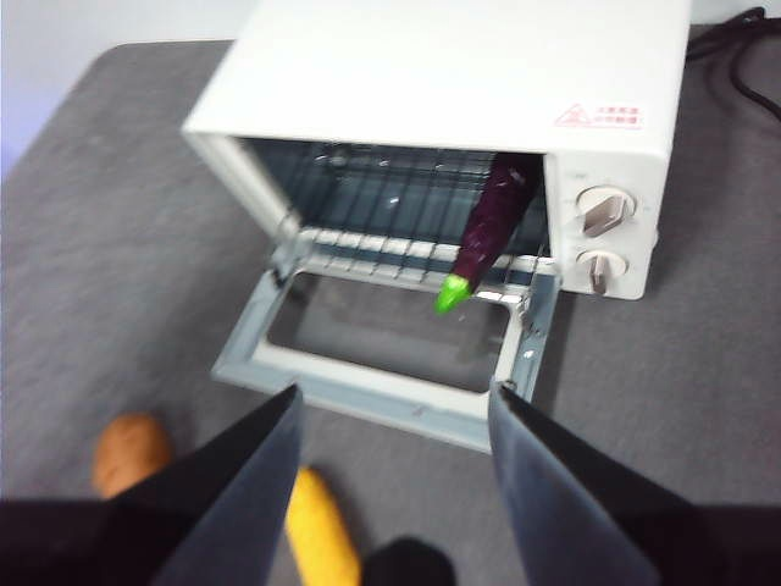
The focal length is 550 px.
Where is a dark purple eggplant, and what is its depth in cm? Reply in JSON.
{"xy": [494, 216], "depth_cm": 42.5}
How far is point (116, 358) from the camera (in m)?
0.61
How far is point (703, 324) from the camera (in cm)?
46.0
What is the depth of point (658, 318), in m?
0.47
